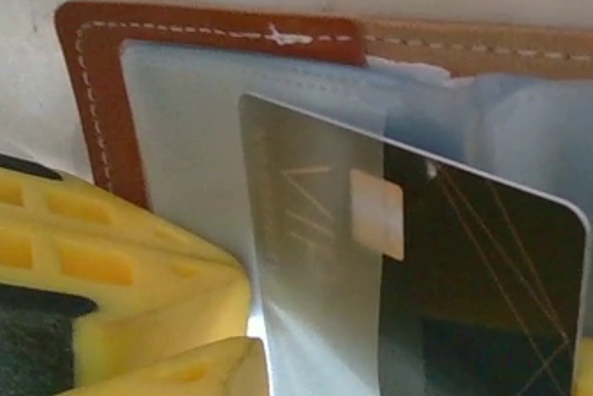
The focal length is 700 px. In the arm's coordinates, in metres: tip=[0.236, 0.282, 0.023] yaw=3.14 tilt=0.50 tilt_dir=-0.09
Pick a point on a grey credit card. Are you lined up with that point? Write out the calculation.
Grey credit card: at (423, 280)
Going straight down, the gripper lands at: (408, 366)
Offset right in the image ≈ 0.001 m
Offset up in the image ≈ 0.015 m
Image right, in the arm's axes = (cos(yaw), sin(yaw)) = (cos(3.14), sin(3.14)) = (-1.000, 0.002)
Image up, in the arm's axes = (-sin(yaw), cos(yaw)) = (-0.002, -1.000)
Move = offset right × image right + offset up × image up = 0.001 × (-1.000, 0.002) + 0.015 × (-0.002, -1.000) = (-0.001, -0.015) m
Goal = tip + move = (0.236, 0.282) + (-0.001, -0.015) = (0.235, 0.267) m
Length of the move = √((-0.001)² + (-0.015)²) = 0.015 m
Lined up (within 0.02 m)? 0.015 < 0.02, so yes
